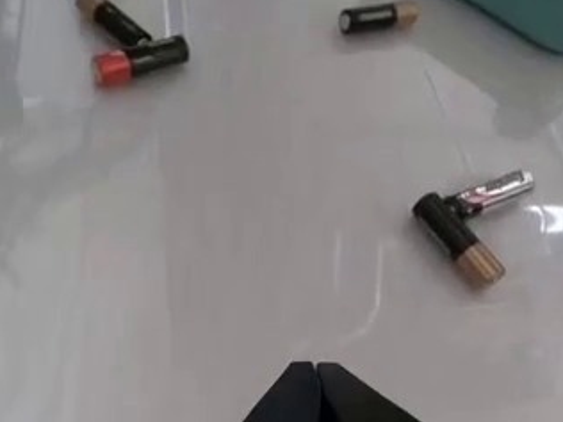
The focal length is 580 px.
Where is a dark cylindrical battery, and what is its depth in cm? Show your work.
Position in the image: (478, 266)
Opposite edges: (424, 198), (492, 282)
Span in the image = √((492 − 424)² + (282 − 198)²) = 108 px
Physical span ≈ 4.8 cm
Distance = focal length × physical span / span in the image = 580 × 4.8 / 108 = 25.8 cm
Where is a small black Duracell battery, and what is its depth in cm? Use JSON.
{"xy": [383, 16], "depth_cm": 34.0}
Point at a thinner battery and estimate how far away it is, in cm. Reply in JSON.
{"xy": [130, 63], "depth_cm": 28.0}
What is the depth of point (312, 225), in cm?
25.8
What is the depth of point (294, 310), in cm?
23.2
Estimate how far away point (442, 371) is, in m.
0.228
